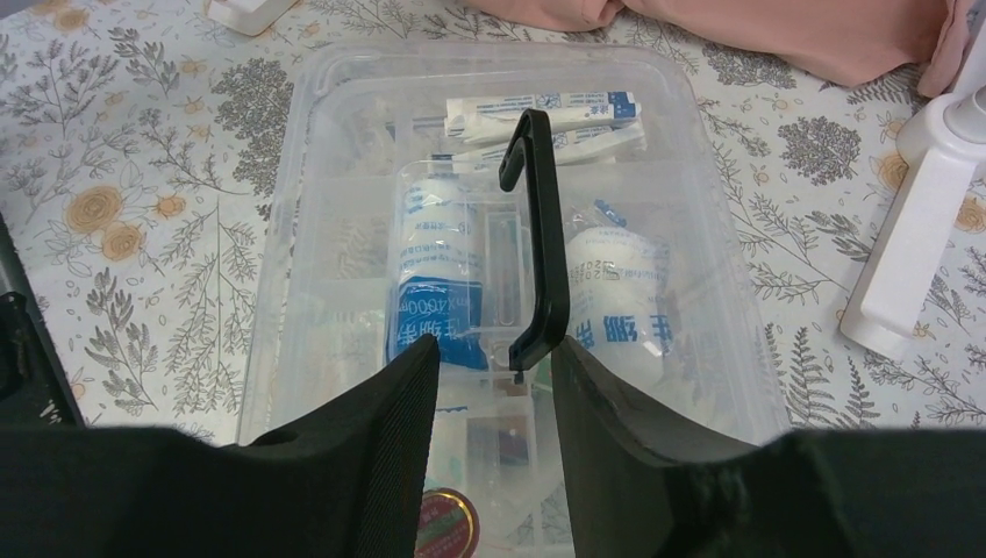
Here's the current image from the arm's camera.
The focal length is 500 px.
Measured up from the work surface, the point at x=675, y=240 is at 5.1 in.
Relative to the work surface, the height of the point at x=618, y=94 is 4.9 in.
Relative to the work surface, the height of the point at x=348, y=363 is 4.9 in.
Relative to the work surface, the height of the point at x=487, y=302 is 5.1 in.
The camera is 11.5 in above the work surface.
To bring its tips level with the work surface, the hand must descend 5.9 in.
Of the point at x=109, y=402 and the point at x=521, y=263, the point at x=109, y=402 is lower.
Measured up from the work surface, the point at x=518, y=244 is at 5.0 in.
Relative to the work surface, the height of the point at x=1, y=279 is 0.0 in.
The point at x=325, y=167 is 5.0 in above the work surface.
